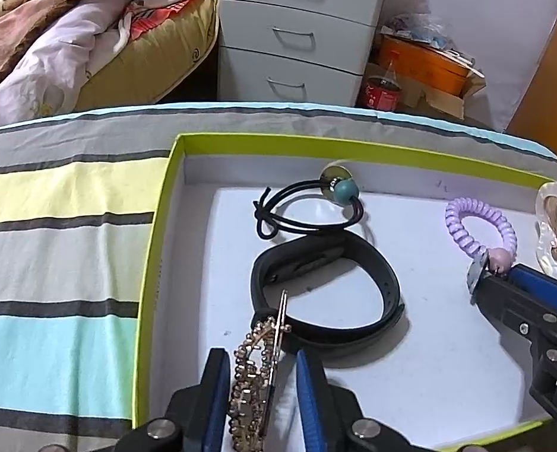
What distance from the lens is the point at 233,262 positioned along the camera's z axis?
0.165m

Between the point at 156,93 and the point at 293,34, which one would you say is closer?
the point at 156,93

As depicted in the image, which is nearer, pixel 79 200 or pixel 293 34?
pixel 79 200

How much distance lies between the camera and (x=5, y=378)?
4.39 inches

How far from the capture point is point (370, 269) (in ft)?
0.542

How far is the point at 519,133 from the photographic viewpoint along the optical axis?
1091 mm

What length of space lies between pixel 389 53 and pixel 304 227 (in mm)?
1019

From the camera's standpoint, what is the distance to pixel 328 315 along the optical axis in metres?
0.153

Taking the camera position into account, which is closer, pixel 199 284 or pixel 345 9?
pixel 199 284

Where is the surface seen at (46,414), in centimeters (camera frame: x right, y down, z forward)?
(-9.1, 7.1, 10.7)

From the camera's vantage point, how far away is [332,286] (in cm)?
16.3

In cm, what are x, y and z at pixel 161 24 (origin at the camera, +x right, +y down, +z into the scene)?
(-24.6, -44.9, 68.6)

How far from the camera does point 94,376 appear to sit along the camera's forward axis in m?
0.122

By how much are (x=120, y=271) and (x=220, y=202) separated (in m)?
0.063

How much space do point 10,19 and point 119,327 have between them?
80.2cm

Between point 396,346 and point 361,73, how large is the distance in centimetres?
84.8

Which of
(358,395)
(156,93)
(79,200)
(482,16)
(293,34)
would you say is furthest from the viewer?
(482,16)

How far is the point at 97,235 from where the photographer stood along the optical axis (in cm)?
16.6

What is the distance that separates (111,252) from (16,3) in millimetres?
892

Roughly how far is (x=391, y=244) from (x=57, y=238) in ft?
0.570

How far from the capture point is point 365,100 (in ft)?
3.276

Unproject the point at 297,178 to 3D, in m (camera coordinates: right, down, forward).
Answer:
(0.010, -0.026, 0.199)

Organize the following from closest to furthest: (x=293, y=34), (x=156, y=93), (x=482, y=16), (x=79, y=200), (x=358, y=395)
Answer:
1. (x=358, y=395)
2. (x=79, y=200)
3. (x=156, y=93)
4. (x=293, y=34)
5. (x=482, y=16)
